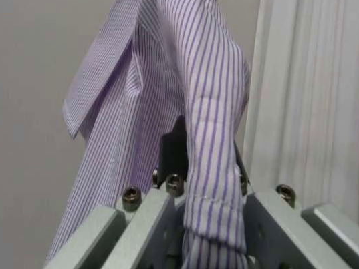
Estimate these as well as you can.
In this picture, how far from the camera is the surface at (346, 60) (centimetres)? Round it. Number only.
51
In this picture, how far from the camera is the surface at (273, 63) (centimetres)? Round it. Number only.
62
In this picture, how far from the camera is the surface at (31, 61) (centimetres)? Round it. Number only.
50
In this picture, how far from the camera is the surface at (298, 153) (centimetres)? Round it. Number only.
55
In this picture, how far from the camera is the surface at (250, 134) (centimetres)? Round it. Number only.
67
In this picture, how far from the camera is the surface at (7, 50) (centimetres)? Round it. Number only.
48
